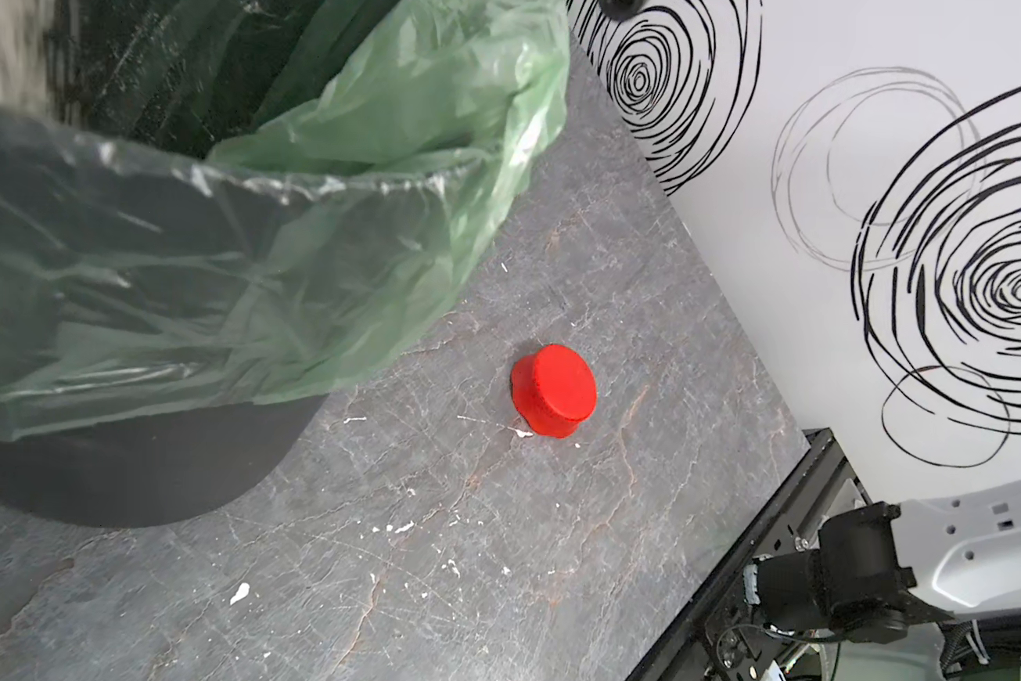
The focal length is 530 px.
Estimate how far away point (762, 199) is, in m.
0.672
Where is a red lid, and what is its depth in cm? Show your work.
Pixel: (551, 376)
Endpoints: (529, 356), (579, 423)
Size in pixels = √((579 − 529)² + (423 − 356)²) = 84 px
True size ≈ 6.4 cm
Depth = focal length × true size / size in pixels = 530 × 6.4 / 84 = 40.4 cm
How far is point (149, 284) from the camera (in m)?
0.086
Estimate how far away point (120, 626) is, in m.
0.245
